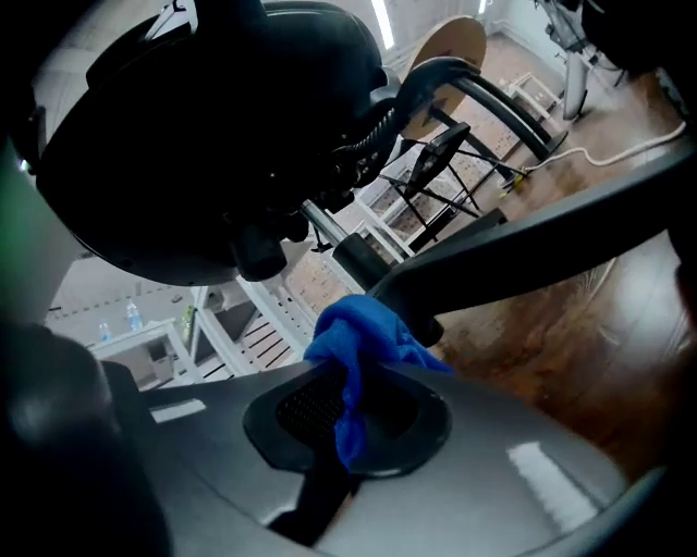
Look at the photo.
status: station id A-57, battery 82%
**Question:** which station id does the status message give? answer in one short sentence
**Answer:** the station id is A-57.

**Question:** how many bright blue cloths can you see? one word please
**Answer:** one

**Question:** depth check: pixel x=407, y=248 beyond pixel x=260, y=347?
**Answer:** Nope.

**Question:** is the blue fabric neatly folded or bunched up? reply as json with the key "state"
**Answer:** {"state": "bunched up"}

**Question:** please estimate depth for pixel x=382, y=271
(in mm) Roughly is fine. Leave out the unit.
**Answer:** 205

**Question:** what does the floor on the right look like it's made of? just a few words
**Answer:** brown, shiny wood

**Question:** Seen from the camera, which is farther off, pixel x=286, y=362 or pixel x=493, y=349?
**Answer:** pixel x=286, y=362

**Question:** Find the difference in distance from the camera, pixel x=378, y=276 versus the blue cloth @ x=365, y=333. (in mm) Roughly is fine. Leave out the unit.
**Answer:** 107

